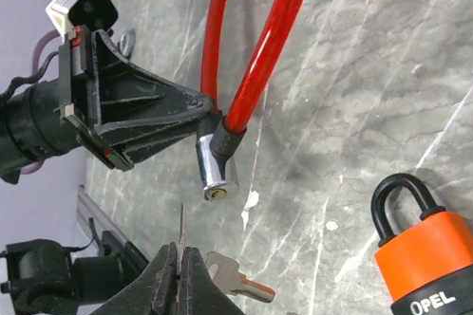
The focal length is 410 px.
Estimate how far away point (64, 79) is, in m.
0.297
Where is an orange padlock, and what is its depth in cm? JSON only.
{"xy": [450, 287], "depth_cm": 16.1}
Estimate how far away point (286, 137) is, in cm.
28.1
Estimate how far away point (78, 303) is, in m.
0.492
